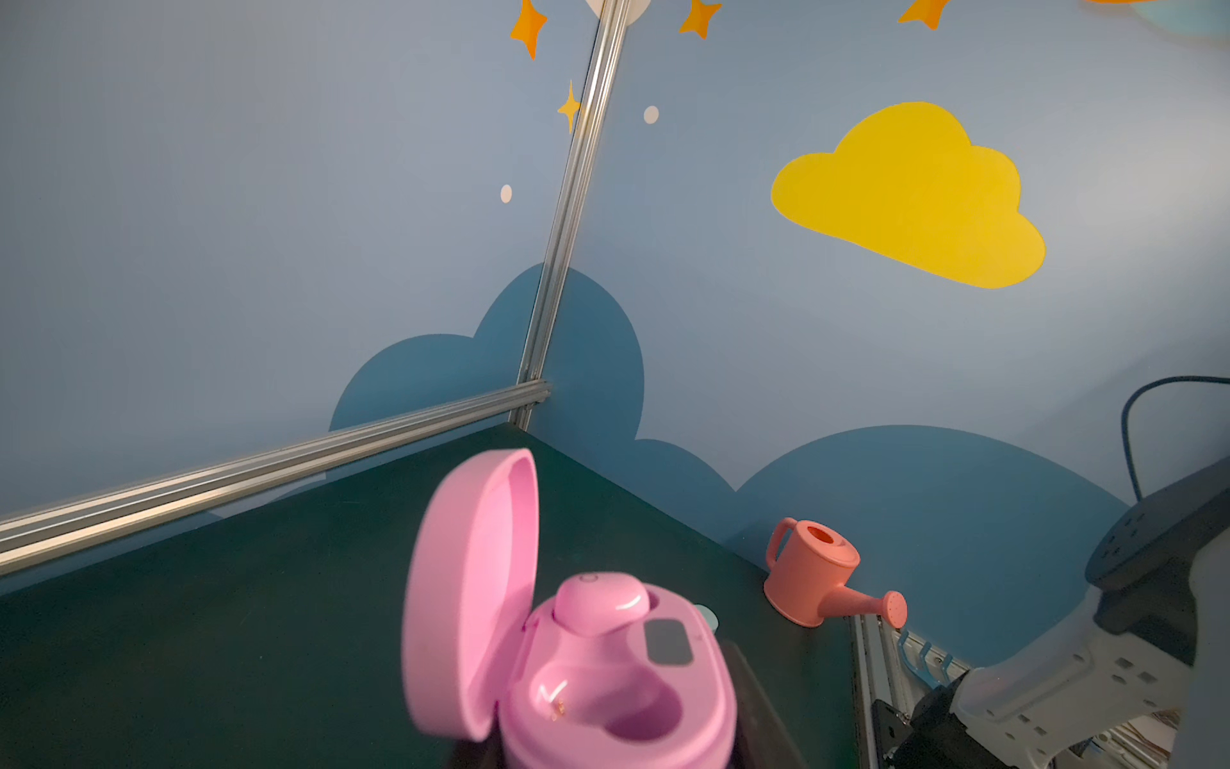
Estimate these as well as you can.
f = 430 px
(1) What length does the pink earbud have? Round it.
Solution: 0.02 m
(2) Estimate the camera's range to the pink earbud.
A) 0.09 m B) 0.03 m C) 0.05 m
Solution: A
